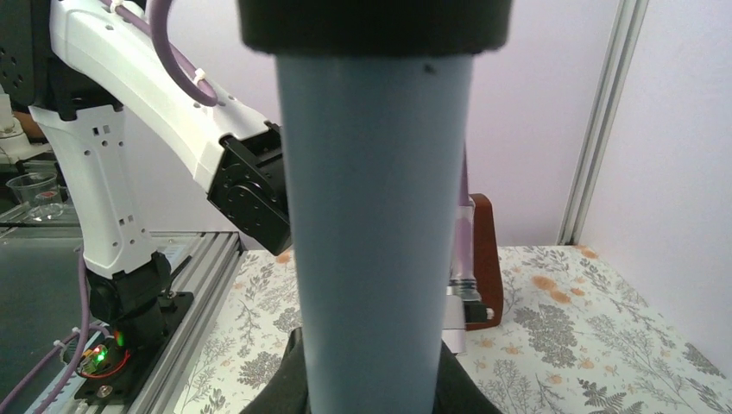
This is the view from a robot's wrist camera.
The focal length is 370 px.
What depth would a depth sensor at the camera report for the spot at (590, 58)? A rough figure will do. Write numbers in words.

Sixty-five centimetres

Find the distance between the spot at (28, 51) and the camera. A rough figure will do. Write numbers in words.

Twenty-nine centimetres

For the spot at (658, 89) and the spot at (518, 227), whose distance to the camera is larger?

The spot at (518, 227)

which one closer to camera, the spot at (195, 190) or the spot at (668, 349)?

The spot at (668, 349)

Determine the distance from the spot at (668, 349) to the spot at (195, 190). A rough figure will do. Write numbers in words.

Eighty-five centimetres

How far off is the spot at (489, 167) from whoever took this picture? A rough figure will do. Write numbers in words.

Seventy-four centimetres

